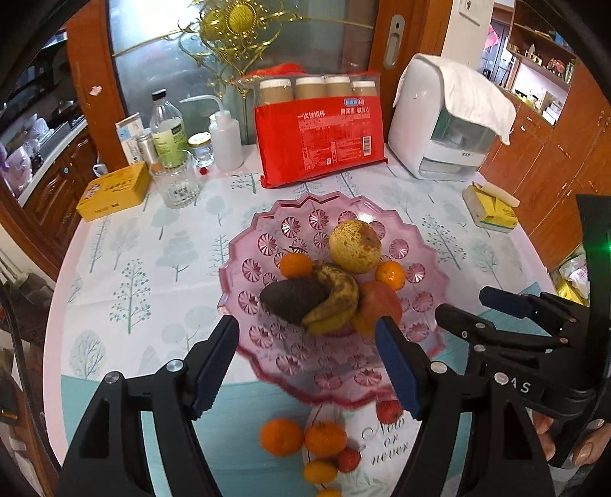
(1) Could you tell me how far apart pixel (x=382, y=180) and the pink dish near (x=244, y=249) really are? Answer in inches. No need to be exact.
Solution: 14 in
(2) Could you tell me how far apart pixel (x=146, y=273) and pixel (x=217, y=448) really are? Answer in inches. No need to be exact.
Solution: 11 in
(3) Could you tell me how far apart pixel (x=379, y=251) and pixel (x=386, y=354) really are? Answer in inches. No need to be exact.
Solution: 8 in
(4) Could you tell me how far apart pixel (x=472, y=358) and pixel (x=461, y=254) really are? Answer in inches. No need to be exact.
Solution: 14 in
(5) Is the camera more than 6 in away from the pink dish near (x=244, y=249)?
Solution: yes
